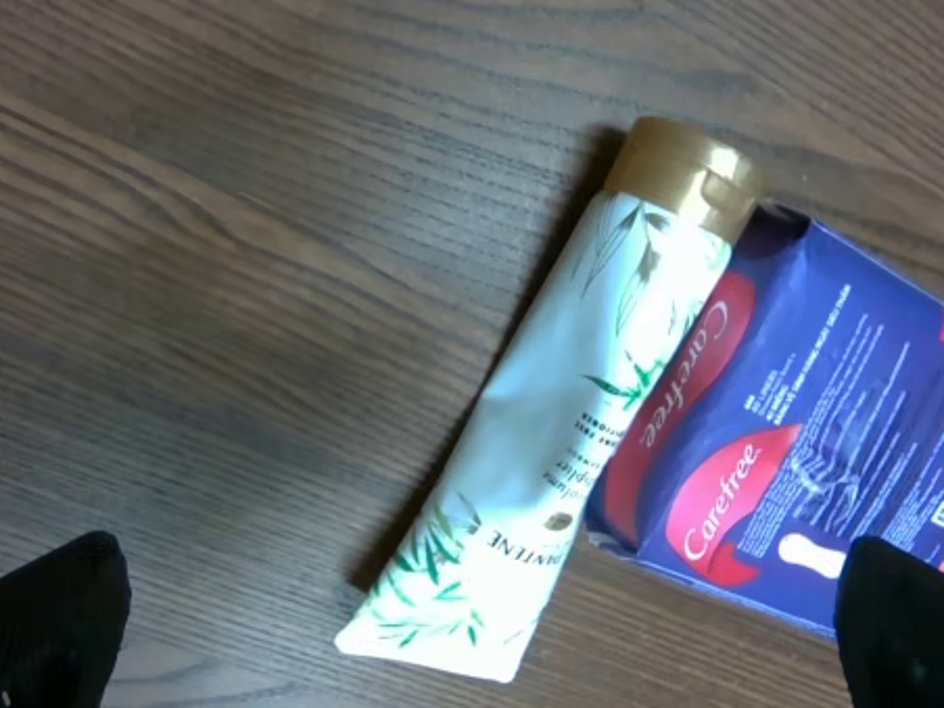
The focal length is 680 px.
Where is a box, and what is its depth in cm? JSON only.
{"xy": [834, 408], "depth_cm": 21.3}
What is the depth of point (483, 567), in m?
0.225
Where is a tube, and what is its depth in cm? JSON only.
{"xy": [458, 596], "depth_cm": 23.1}
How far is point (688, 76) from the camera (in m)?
0.245
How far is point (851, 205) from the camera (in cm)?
26.6
